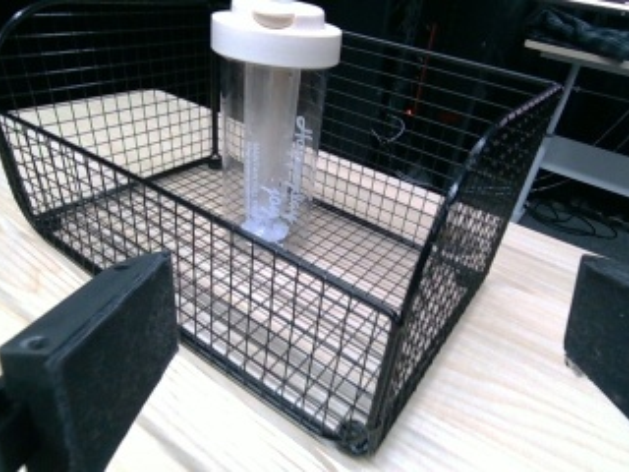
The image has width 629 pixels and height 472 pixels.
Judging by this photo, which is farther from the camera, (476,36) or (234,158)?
(476,36)

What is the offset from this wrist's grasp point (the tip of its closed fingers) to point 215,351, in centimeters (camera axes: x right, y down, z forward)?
(-7.1, 6.2, 14.3)

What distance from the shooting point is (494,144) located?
0.17 m

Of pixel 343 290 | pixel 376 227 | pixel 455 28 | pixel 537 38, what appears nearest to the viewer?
pixel 343 290

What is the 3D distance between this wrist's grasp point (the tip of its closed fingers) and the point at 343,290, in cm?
6.0

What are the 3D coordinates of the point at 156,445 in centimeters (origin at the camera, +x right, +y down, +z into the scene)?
(-7.9, 10.5, 21.5)

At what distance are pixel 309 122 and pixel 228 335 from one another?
148mm

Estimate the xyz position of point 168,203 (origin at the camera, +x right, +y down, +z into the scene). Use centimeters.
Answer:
(-13.6, -3.0, 40.3)

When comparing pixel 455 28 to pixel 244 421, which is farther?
pixel 455 28

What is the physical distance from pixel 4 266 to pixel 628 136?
6.620 ft

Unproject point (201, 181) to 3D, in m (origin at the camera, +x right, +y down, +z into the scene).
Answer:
(-0.115, -0.055, 0.442)

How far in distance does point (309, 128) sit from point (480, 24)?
1430 mm

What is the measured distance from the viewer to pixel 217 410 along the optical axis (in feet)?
0.77

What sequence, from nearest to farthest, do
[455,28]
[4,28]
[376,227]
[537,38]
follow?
[4,28], [376,227], [537,38], [455,28]

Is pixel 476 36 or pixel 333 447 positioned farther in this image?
pixel 476 36

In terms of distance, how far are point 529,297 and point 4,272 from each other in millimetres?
401

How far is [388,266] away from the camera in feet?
1.17

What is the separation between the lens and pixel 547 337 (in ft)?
1.02

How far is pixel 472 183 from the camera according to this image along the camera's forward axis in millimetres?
169

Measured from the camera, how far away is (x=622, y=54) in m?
1.15

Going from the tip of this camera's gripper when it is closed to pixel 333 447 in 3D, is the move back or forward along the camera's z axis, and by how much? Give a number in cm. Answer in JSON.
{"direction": "forward", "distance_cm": 11.3}

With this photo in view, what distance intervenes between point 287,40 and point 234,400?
0.21m

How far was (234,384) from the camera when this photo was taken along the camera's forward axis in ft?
0.82

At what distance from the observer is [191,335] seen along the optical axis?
266 mm

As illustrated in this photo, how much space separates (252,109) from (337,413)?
0.630 feet

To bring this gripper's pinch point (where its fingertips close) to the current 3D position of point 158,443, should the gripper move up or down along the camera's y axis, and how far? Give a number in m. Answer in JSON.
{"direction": "down", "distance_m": 0.098}

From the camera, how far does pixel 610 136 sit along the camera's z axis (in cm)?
168.1
